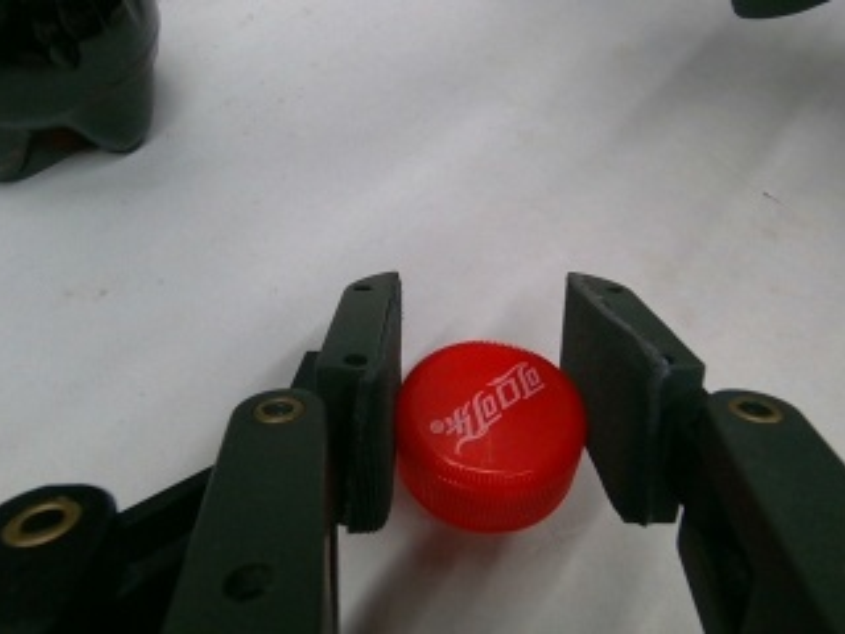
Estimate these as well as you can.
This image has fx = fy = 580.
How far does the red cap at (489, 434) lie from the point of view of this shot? Roughly 0.080 m from the viewpoint.
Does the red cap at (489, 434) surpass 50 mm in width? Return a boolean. false
